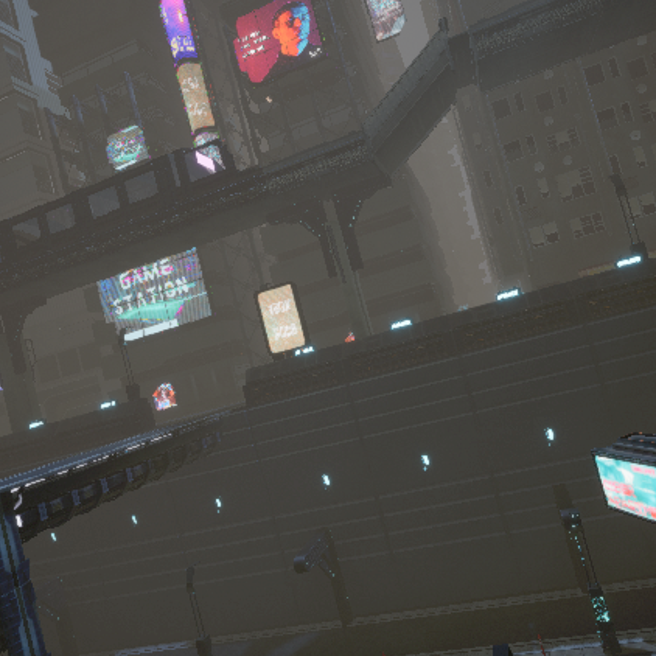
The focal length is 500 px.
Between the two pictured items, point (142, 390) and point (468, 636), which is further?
point (142, 390)

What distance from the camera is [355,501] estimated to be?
25963 mm

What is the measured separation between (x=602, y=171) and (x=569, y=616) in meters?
25.8

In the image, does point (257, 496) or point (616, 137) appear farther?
point (616, 137)

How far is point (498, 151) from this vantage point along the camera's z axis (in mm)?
32350

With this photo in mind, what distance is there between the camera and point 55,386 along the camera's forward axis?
51751 millimetres

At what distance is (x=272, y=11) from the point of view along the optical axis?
36696 millimetres

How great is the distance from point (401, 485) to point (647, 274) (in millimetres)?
15617

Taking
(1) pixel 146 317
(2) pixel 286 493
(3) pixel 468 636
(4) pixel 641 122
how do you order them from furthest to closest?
1. (1) pixel 146 317
2. (4) pixel 641 122
3. (2) pixel 286 493
4. (3) pixel 468 636

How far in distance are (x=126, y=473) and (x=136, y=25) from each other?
39396 millimetres

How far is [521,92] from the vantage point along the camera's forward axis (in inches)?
1253

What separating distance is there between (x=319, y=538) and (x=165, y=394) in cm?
2217

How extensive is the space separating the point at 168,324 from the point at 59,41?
86.5ft

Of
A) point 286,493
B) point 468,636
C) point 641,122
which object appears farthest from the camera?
point 641,122

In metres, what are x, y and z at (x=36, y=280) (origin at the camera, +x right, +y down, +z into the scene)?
(-18.49, -3.04, 34.12)

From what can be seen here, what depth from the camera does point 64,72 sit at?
4669cm

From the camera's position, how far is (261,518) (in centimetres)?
2792

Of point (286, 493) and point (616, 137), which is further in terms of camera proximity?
point (616, 137)

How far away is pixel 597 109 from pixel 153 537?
1497 inches

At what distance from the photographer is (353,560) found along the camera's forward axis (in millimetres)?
25956

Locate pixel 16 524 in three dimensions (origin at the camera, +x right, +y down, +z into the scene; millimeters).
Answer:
(-9755, 6242, 16892)

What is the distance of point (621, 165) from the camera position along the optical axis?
2985 centimetres

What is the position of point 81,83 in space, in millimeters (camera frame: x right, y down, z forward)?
(-21088, -21279, 45707)
